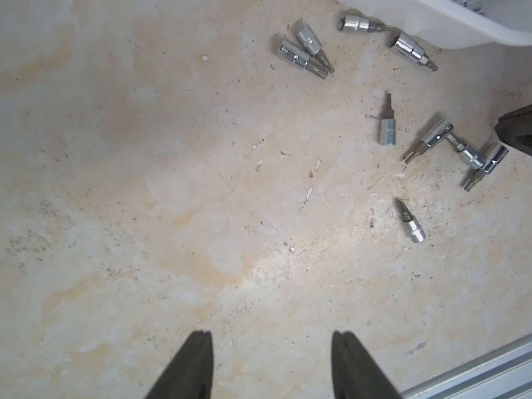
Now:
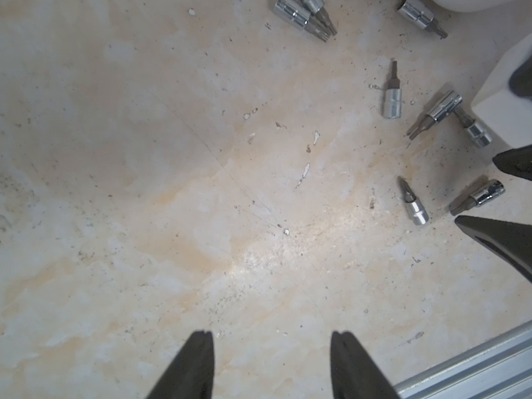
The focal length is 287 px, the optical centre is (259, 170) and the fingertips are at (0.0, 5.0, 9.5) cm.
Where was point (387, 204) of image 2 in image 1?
[386, 223]
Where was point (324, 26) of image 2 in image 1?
[322, 66]
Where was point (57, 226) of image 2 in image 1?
[89, 246]
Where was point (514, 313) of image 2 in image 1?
[515, 326]
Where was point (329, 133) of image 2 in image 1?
[330, 159]
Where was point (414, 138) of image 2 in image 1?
[409, 162]
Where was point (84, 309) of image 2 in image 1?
[112, 320]
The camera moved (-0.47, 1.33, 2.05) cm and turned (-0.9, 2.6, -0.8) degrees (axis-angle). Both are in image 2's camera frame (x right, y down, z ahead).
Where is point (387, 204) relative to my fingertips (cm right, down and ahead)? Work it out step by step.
Same point in image 1: (386, 223)
Lens distortion: small
Without the rotation = (386, 223) rotated by (0.9, -2.6, 0.8) degrees = (370, 219)
Parallax in x = 370 - 387 = -17 px
Pixels from centre = 370 - 259 = 111 px
Depth = (focal length × move right - pixels from centre × move ahead) / parallax = (287 × (-0.47) - 111 × 2.05) / (-17) = (-134.89 - 227.55) / (-17) = -362.44 / (-17) = 21.3 cm
Right of the camera ≈ 9.5 cm
Down from the camera ≈ 2.3 cm
Offset = (right, down, depth) - fingertips = (9.5, 2.3, 21.3) - (0.0, 5.0, 9.5) = (9.5, -2.7, 11.8) cm
Is that point where the fingertips would close? no
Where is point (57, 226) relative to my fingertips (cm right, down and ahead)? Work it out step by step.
Same point in image 1: (89, 246)
Lens distortion: small, but non-square pixels can throw off triangulation
Depth ≈ 18.4 cm
Right of the camera ≈ -13.0 cm
Down from the camera ≈ 3.3 cm
Offset = (right, down, depth) - fingertips = (-13.0, 3.3, 18.4) - (0.0, 5.0, 9.5) = (-13.0, -1.7, 8.9) cm
Is that point where the fingertips would close? no
